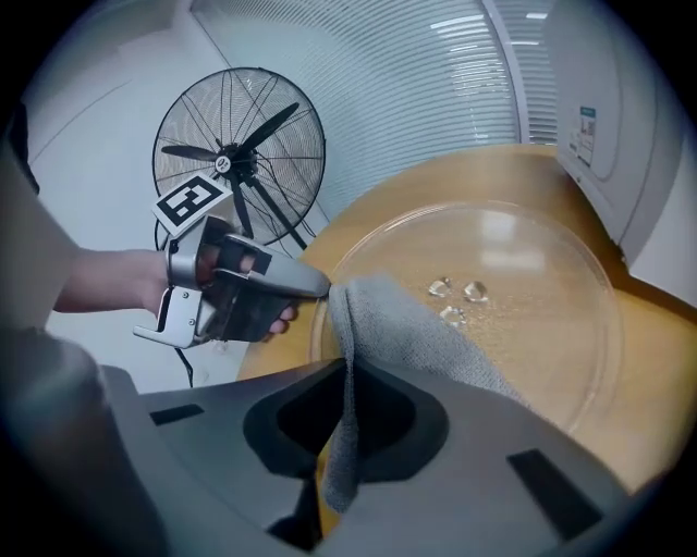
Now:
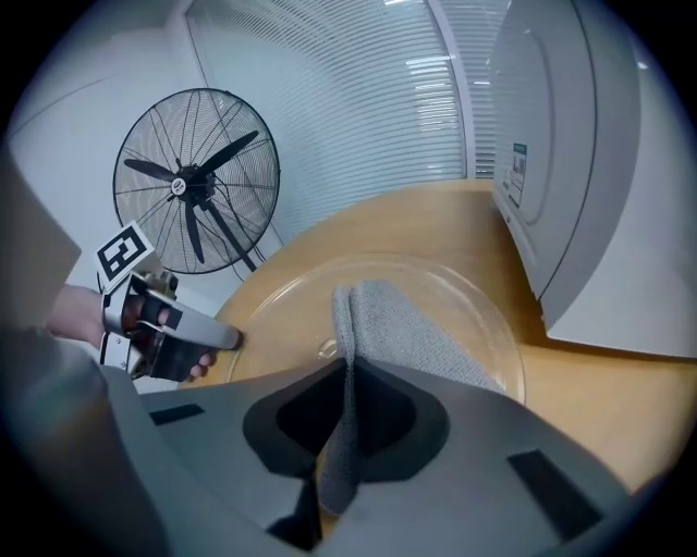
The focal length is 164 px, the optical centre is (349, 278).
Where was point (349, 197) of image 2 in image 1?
[395, 165]
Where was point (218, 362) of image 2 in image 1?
[300, 317]
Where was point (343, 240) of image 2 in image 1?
[413, 198]
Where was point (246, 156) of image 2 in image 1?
[288, 129]
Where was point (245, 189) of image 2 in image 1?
[289, 163]
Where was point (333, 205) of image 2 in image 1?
[379, 174]
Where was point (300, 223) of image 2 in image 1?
[343, 196]
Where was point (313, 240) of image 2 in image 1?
[378, 201]
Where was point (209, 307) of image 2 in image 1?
hidden
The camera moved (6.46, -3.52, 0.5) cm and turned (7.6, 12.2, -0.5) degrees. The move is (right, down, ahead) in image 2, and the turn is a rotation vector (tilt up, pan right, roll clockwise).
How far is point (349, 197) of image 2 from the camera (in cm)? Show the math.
Same point in image 1: (395, 165)
Lens distortion: too large to triangulate
Estimated depth ≈ 71.1 cm
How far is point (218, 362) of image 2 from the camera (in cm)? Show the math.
Same point in image 1: (300, 317)
Lens distortion: too large to triangulate
Estimated depth ≈ 15.1 cm
